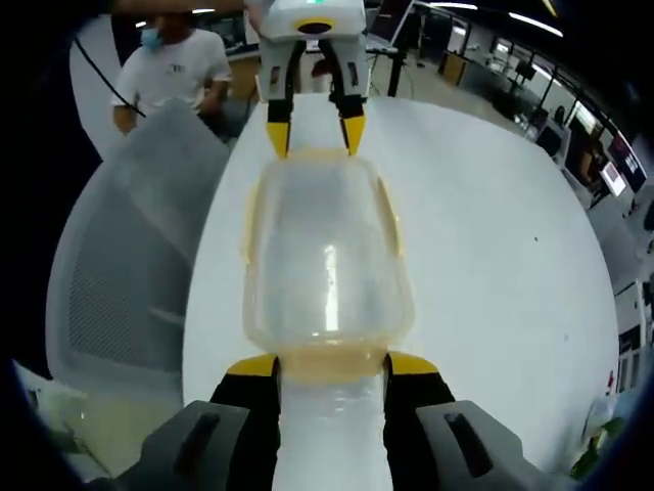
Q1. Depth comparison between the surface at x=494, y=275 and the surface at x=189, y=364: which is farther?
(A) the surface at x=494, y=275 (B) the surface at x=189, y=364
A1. (A)

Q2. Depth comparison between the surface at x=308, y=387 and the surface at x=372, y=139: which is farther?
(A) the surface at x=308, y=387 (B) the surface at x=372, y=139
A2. (B)

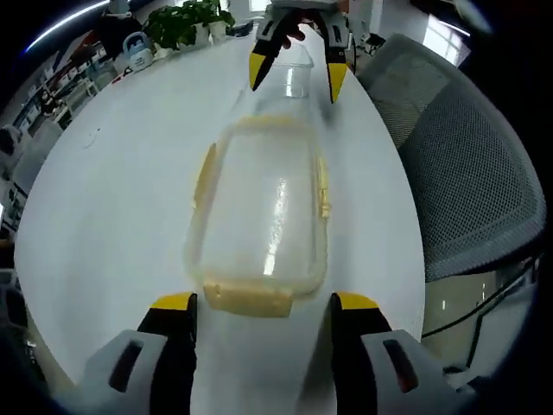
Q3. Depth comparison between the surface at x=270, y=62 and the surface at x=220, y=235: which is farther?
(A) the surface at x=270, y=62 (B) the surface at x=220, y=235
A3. (A)

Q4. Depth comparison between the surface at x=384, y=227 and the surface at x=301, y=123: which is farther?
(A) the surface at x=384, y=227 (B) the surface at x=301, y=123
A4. (B)

